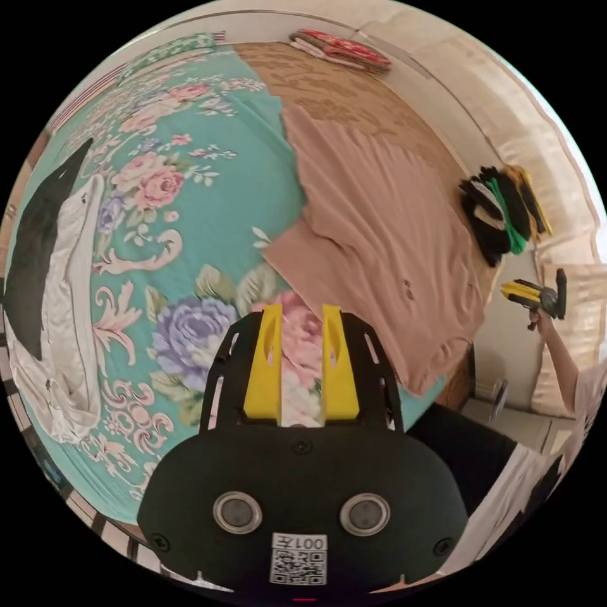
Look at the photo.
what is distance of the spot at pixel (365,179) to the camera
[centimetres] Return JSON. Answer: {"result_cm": 36.7}
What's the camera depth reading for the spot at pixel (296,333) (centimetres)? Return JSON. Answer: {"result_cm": 29.8}
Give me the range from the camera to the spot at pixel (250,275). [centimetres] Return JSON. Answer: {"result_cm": 27.9}
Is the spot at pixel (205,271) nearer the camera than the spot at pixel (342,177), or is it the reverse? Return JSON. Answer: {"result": "spot at pixel (205,271)"}
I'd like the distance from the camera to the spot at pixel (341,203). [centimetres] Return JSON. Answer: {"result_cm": 33.8}
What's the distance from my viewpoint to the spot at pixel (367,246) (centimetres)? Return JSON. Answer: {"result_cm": 34.9}
